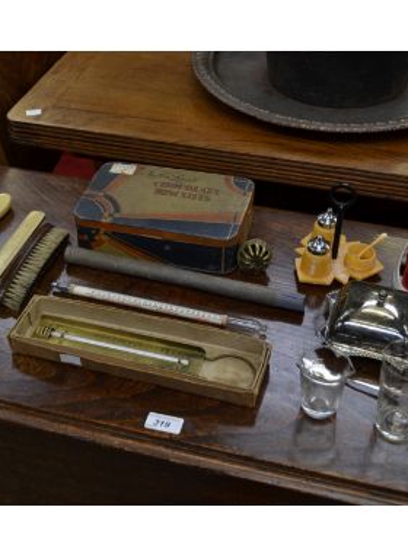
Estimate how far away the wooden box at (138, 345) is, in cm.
82.7
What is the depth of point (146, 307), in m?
0.876
